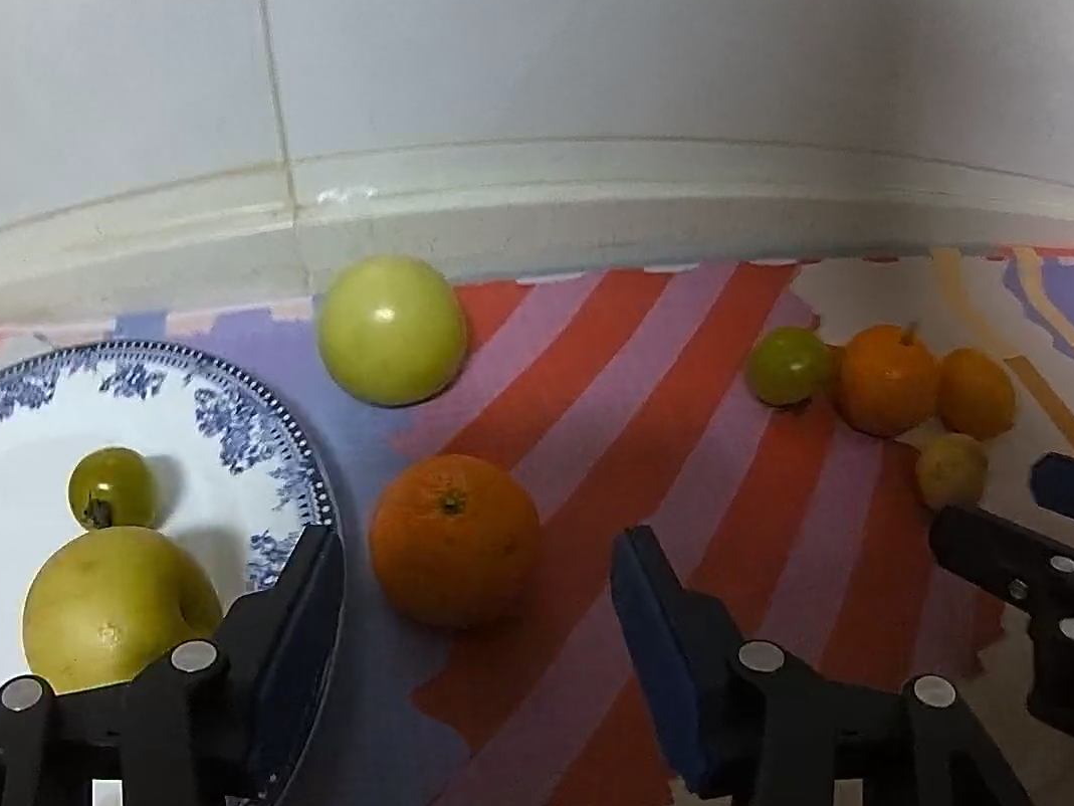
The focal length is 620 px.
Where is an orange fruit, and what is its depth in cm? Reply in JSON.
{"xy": [452, 540], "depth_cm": 12.9}
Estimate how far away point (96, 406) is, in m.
0.195
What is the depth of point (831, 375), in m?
0.189
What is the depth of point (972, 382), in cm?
17.1
